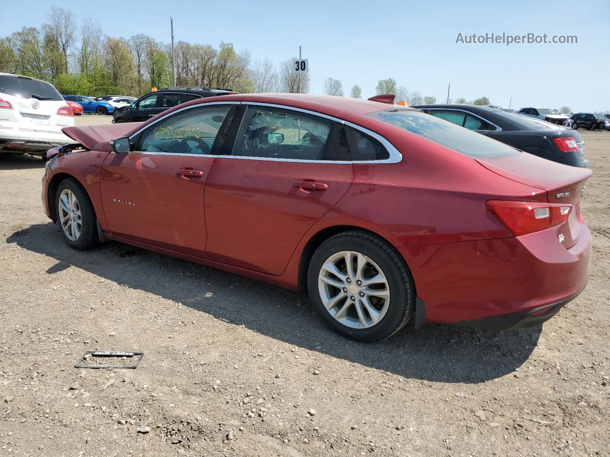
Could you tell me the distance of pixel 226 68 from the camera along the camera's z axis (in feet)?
225

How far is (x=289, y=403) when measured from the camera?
2516 millimetres

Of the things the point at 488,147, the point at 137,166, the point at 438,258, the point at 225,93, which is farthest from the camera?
the point at 225,93

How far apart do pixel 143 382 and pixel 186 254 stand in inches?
57.5

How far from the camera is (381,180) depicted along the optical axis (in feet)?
9.58

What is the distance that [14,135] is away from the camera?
28.6 feet

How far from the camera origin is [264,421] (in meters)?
2.38

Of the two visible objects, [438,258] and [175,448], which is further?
[438,258]

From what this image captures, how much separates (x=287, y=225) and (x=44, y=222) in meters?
3.96

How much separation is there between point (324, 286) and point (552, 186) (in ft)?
4.98

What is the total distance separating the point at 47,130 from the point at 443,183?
8.93m

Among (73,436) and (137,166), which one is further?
(137,166)

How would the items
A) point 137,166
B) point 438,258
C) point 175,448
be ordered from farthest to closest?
point 137,166 → point 438,258 → point 175,448

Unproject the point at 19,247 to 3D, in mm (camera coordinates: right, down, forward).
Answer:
(-2936, 194, 4852)

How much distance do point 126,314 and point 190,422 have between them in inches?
54.5

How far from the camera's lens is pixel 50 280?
4047 mm

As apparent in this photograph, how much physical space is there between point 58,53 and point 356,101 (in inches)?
2710

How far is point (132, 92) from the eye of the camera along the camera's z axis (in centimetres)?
6775

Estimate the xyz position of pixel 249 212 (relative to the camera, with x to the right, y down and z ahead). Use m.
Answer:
(-0.40, -0.12, 3.43)

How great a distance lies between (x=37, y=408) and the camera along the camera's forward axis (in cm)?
240

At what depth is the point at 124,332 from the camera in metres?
3.19

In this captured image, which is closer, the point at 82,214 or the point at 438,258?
the point at 438,258

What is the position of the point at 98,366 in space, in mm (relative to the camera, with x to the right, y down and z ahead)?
(-1216, 815, 2773)
